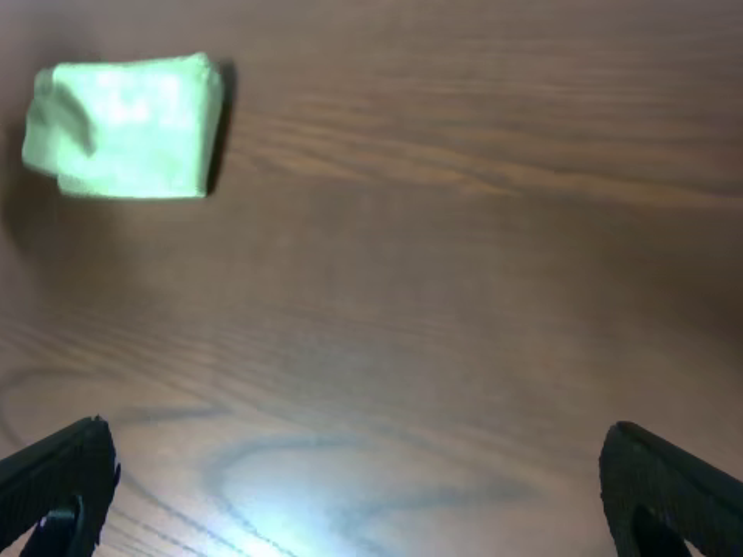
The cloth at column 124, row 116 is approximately 107 millimetres in width.
